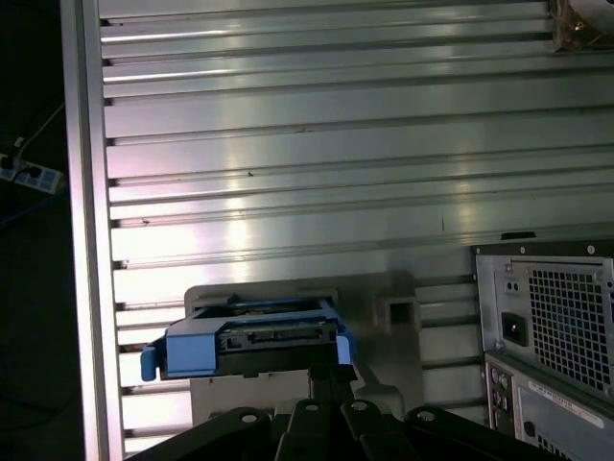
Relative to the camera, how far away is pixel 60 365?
1.162m

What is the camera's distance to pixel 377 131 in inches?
14.82

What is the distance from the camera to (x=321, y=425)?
98mm

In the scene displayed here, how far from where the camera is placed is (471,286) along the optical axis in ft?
1.219

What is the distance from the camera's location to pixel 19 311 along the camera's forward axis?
3.801 feet

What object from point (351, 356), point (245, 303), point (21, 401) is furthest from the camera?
point (21, 401)

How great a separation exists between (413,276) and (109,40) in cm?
37.9

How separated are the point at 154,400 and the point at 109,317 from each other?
9.0cm

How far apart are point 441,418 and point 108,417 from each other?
1.172ft

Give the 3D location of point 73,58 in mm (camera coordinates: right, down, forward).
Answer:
(-226, -173, 368)

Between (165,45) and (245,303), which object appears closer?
(245,303)

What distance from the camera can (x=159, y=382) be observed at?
36.1 cm

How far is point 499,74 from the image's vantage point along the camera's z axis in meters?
0.383

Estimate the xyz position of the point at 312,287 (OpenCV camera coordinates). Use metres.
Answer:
(0.007, 0.050, 0.362)

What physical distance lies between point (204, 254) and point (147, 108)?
15.5cm

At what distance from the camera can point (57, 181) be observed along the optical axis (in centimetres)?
116.2

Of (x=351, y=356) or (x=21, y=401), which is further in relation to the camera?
(x=21, y=401)

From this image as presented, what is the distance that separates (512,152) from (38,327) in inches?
52.85

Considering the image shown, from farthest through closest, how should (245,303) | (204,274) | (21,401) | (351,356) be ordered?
(21,401), (204,274), (245,303), (351,356)

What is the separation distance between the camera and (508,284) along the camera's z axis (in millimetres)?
334

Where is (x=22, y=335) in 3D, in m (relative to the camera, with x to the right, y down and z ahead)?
(-0.868, 0.310, 1.157)

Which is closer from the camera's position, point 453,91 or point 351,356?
point 351,356

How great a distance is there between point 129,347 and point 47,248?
40.24 inches
